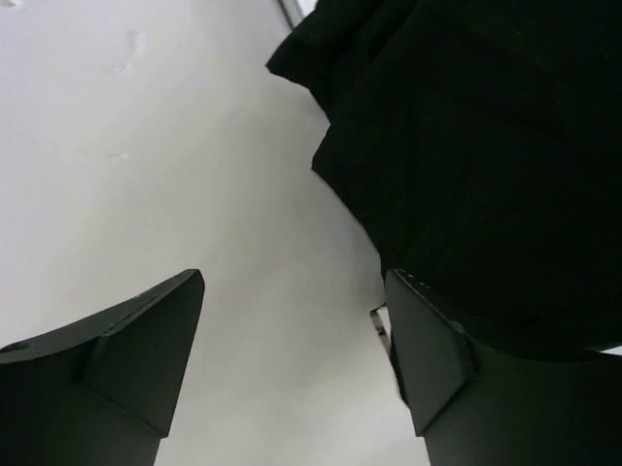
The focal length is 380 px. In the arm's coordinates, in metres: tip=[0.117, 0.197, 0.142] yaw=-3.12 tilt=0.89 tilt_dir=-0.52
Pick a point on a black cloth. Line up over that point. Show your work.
Black cloth: pixel (486, 146)
Spot straight below the gripper: (456, 195)
Offset right in the picture ≈ 0.011 m
Offset up in the picture ≈ 0.033 m
Picture right, in the arm's axes = (cos(yaw), sin(yaw)) = (cos(-3.12), sin(-3.12)) = (-1.000, -0.022)
Picture up, in the arm's axes = (-sin(yaw), cos(yaw)) = (0.022, -1.000)
Move = offset right × picture right + offset up × picture up = 0.011 × (-1.000, -0.022) + 0.033 × (0.022, -1.000) = (-0.010, -0.033) m
New position = tip + move = (0.117, 0.197) + (-0.010, -0.033) = (0.107, 0.164) m
Distance to move = √((-0.010)² + (-0.033)²) = 0.034 m
Already lined up (within 0.02 m)? 0.034 ≥ 0.02, so no
